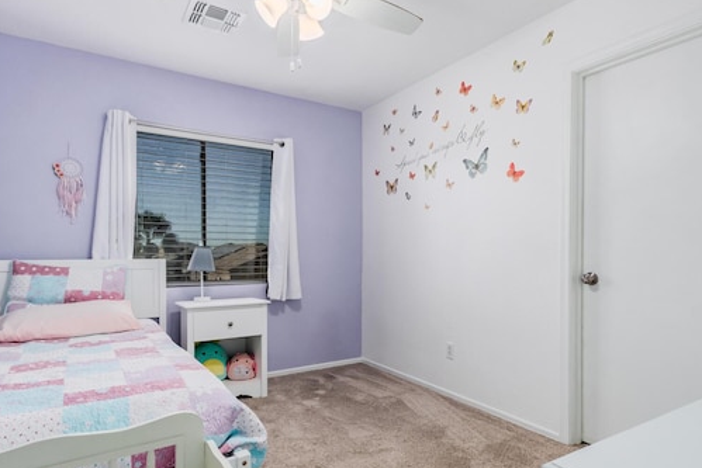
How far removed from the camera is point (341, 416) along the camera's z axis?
9.02ft

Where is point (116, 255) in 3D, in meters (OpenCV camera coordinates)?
(-1.59, 0.15, 3.01)

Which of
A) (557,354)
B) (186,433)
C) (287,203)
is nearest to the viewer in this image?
(186,433)

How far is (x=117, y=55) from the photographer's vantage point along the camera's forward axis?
309 cm

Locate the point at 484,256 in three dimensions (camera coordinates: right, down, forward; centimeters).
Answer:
(88, 15, 290)

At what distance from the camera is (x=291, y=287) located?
369 cm

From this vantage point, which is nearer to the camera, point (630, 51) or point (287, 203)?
point (630, 51)

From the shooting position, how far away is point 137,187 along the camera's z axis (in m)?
3.25

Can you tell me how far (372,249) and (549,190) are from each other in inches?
72.5

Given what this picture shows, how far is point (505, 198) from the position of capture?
276 centimetres

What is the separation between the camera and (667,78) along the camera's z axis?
2065 millimetres

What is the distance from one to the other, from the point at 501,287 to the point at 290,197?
1.85 m

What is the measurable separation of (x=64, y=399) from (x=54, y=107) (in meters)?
2.36

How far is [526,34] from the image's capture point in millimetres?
2655

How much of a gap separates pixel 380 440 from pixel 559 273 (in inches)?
53.3

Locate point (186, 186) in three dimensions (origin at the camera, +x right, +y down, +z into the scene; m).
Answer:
(-1.27, -0.36, 3.44)

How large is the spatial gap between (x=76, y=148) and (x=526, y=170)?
2894mm

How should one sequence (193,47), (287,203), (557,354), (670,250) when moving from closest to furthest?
(670,250) → (557,354) → (193,47) → (287,203)

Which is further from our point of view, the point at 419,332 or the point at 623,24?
the point at 419,332

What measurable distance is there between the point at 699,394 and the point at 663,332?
11.5 inches

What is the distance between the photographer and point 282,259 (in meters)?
3.64

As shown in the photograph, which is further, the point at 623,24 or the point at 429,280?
the point at 429,280

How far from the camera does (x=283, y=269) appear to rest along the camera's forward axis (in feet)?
11.9
